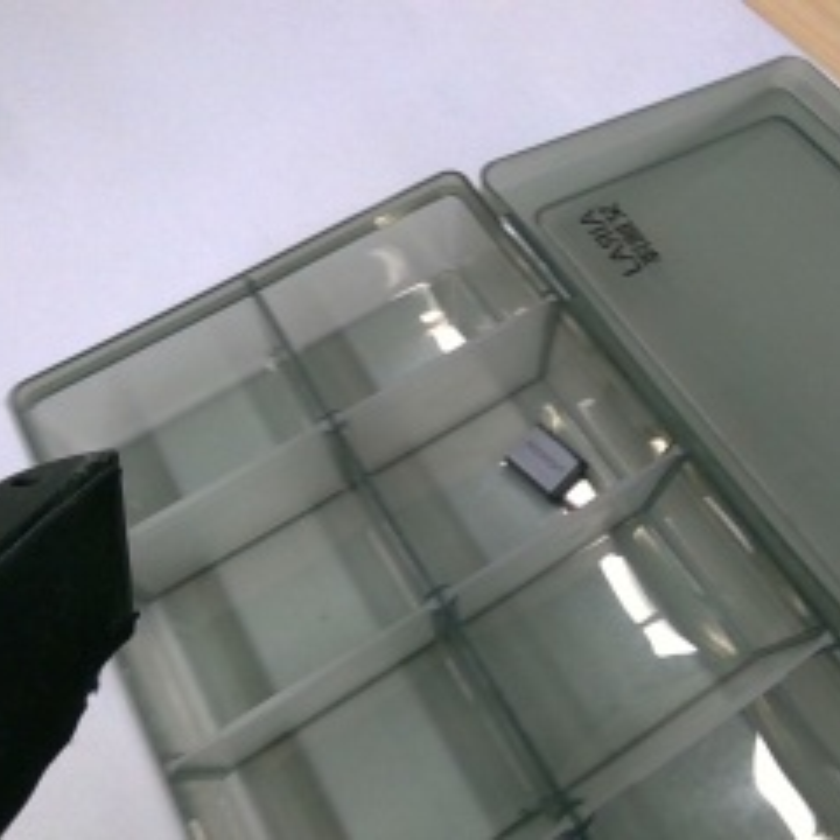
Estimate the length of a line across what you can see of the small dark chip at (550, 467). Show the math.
True span ≈ 1.9 cm
Edges: (518, 441), (572, 485)
Span in pixels = sqrt((572 - 518)^2 + (485 - 441)^2) = 70 px
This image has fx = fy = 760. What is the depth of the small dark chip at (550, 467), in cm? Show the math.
Depth = focal length * true span / span in pixels = 760 * 1.9 / 70 = 20.6 cm
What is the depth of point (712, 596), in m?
0.193
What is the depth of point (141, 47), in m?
0.290
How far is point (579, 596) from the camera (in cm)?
19.5
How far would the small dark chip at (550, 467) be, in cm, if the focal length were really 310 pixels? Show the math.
Depth = focal length * true span / span in pixels = 310 * 1.9 / 70 = 8.4 cm
